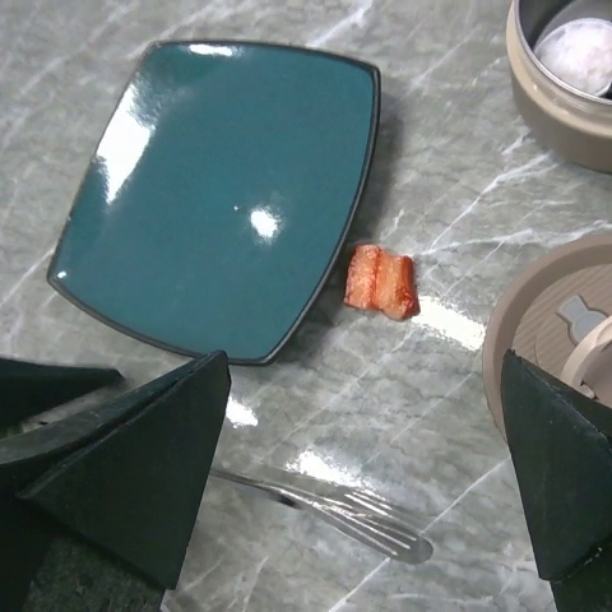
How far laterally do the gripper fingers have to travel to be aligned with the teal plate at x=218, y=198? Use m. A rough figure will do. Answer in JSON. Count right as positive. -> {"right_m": -0.09}
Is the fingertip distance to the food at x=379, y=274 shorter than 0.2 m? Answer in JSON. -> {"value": true}
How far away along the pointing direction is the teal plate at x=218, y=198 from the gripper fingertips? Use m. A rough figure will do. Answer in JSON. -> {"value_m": 0.15}
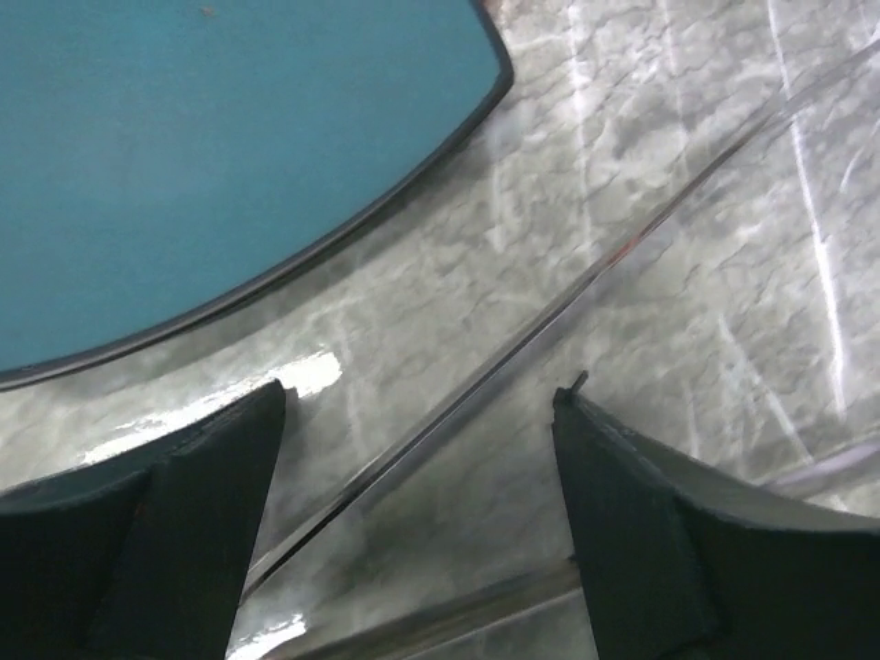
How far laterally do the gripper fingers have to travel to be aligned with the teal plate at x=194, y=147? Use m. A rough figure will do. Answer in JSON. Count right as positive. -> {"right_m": -0.07}
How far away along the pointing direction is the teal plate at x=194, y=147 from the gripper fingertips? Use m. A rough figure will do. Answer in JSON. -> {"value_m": 0.06}
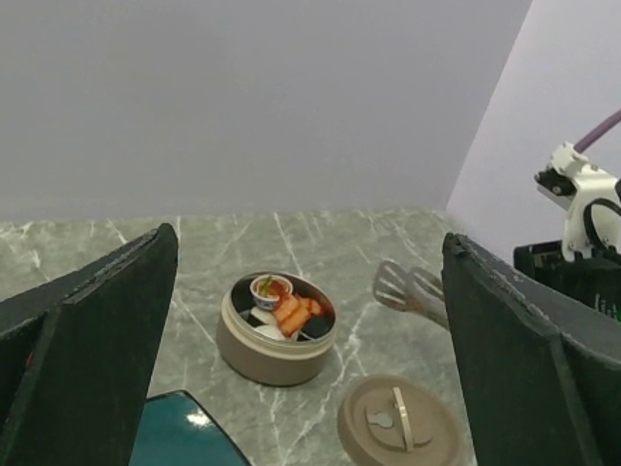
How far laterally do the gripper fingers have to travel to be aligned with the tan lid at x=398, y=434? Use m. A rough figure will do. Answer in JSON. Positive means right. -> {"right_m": 0.07}
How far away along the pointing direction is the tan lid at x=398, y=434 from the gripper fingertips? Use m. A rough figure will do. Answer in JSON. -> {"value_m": 0.05}
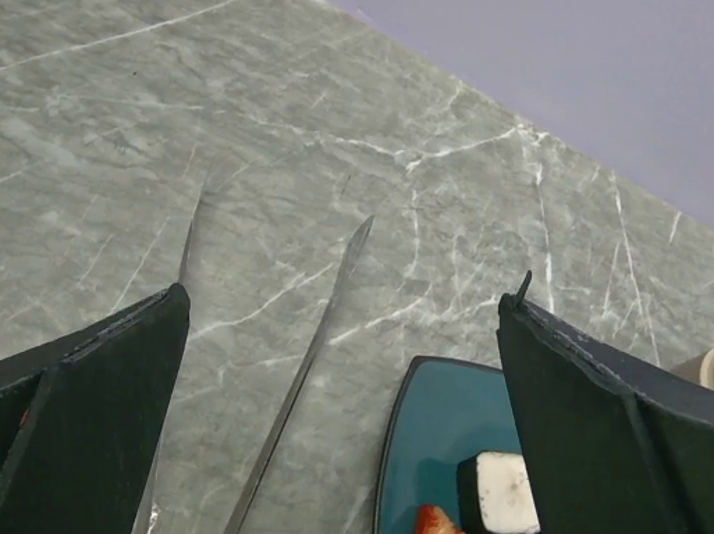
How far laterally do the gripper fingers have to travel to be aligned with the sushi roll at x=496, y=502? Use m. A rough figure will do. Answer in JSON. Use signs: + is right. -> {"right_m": 0.08}
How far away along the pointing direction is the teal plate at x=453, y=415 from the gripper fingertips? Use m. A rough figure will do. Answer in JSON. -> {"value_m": 0.05}
